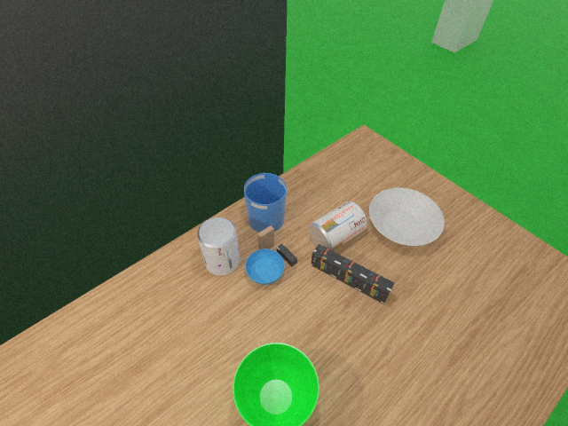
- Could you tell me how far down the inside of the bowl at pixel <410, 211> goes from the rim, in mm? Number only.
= 39
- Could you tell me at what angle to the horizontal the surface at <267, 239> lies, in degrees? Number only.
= 89
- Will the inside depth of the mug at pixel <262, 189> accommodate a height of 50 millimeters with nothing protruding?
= yes
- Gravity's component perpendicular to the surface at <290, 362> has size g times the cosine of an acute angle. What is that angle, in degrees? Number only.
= 58
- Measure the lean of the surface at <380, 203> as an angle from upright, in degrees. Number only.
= 45
